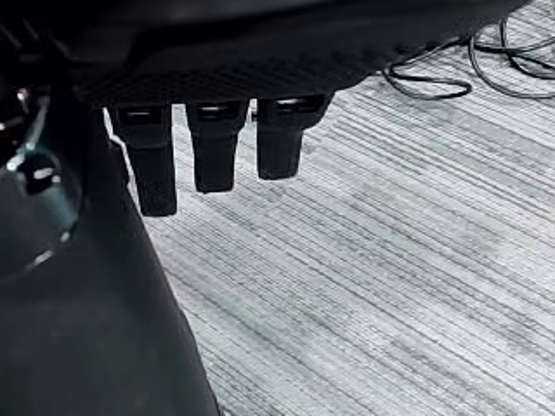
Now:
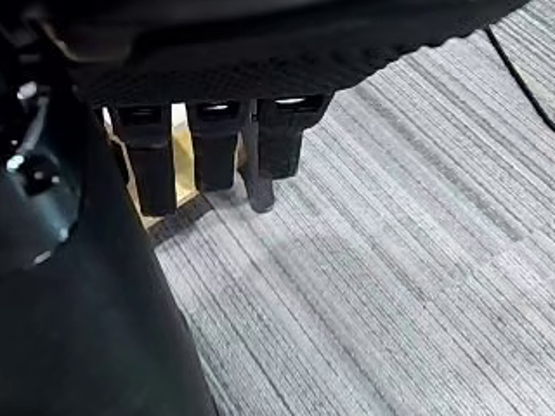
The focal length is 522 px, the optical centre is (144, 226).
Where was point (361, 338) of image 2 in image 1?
[213, 284]
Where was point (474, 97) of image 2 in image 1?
hidden
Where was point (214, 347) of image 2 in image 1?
hidden
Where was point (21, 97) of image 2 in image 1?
on the gripper
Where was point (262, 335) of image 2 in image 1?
hidden
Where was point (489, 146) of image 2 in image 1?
hidden
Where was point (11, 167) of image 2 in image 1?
on the gripper
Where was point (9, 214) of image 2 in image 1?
on the gripper
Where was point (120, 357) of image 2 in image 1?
on the gripper
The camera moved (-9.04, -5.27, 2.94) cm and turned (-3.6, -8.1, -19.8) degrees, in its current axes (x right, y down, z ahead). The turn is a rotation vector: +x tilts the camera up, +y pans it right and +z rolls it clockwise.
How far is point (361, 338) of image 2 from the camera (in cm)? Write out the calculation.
Same point in image 1: (213, 284)
Lens distortion: small
Without the rotation = (213, 284) rotated by (3.6, 8.1, 19.8) degrees = (269, 286)
Shift in x = 269 - 361 = -92 px
Pixels from centre = 269 - 144 = 125 px
Depth = (focal length * move right - pixels from centre * move ahead) / shift = (522 * (-9.04) - 125 * 2.94) / (-92) = (-4718.88 - 367.5) / (-92) = -5086.38 / (-92) = 55.3 cm
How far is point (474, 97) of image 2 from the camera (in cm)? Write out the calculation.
Same point in image 1: hidden, so can't triangulate
Depth ≈ 60.3 cm
